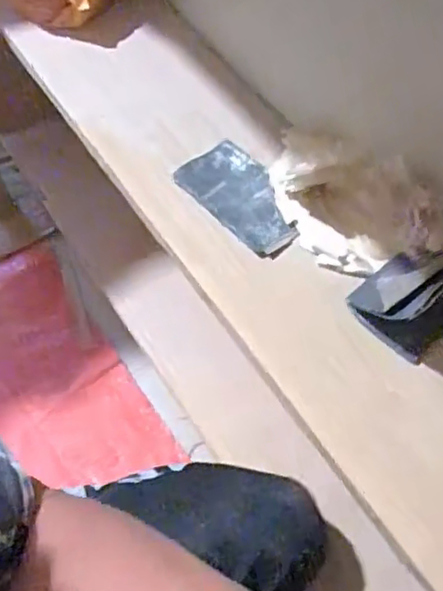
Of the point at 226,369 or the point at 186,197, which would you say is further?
the point at 226,369

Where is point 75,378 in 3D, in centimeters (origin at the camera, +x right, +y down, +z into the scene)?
(-21.8, 12.3, 95.8)

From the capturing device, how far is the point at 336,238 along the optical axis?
1.658 ft

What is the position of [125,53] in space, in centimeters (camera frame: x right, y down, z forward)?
(-9.3, -23.6, 60.5)

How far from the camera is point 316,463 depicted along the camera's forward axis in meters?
0.803

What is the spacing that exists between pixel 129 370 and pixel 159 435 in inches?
4.14

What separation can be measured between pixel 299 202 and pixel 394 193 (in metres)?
0.091

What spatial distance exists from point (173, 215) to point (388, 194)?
17.6cm

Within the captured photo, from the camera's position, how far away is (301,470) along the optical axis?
80.6 centimetres

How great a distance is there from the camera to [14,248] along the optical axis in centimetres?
99.4

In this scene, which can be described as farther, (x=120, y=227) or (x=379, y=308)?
(x=120, y=227)

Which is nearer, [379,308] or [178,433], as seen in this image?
[379,308]

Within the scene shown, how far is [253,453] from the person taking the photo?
859 millimetres

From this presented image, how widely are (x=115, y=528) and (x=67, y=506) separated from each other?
0.026m

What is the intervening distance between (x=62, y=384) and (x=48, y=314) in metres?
0.109

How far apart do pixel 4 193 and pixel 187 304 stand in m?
0.325

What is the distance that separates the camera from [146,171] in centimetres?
55.1

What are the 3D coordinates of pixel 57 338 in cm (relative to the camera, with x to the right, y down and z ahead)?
(-24.4, 6.4, 95.6)

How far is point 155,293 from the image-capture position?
89.1 centimetres

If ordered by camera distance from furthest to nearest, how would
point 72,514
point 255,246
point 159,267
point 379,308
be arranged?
point 159,267 → point 255,246 → point 379,308 → point 72,514

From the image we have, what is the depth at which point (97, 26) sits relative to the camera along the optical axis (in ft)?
1.962

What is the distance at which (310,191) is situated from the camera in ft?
1.675

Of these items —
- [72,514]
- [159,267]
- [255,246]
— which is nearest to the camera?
[72,514]
